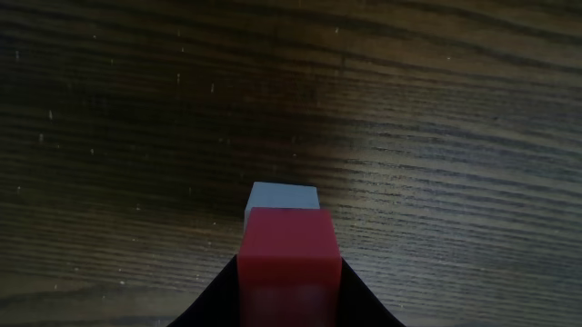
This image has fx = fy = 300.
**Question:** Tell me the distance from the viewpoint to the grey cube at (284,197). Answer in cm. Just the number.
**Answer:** 11.3

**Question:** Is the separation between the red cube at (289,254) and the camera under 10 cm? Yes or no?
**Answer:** yes

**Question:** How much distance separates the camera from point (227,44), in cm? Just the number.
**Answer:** 10.6

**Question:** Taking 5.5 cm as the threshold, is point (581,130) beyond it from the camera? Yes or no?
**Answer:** yes

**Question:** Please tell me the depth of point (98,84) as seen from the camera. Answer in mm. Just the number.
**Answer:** 111

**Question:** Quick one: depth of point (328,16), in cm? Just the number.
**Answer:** 10.2

